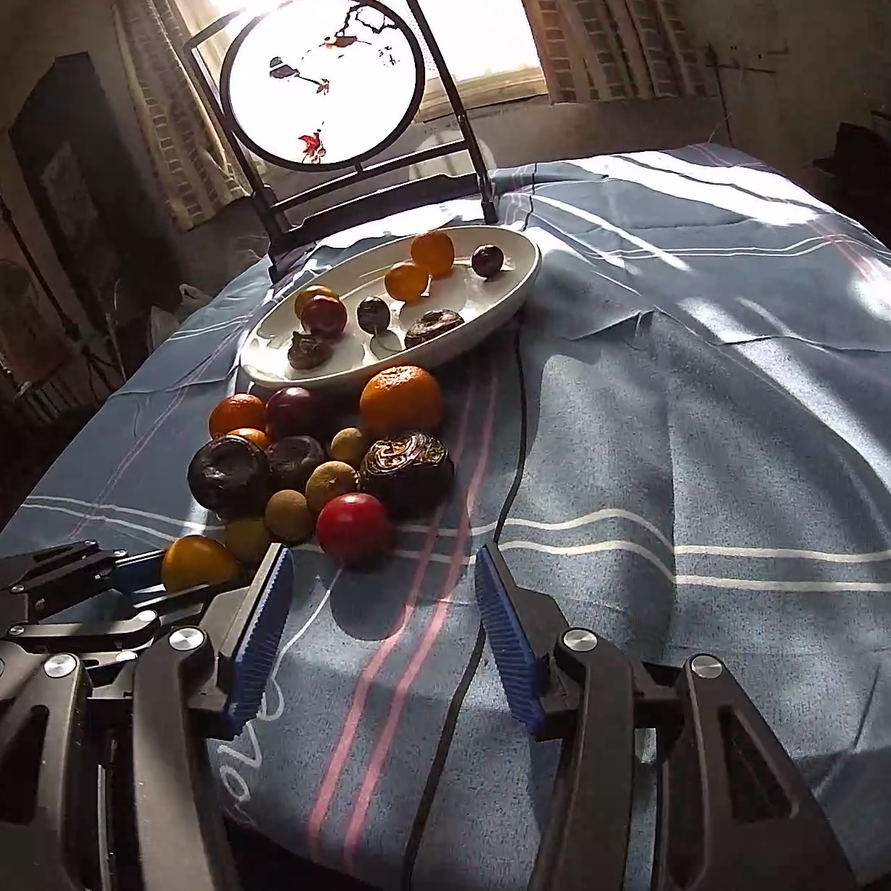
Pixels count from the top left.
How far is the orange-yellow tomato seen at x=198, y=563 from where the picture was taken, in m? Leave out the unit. 0.184
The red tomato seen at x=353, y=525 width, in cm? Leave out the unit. 3.2
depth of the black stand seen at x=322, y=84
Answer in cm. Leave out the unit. 48.6
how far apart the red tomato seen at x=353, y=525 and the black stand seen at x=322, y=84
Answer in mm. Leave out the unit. 629
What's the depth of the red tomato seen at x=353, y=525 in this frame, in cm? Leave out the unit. 18.1
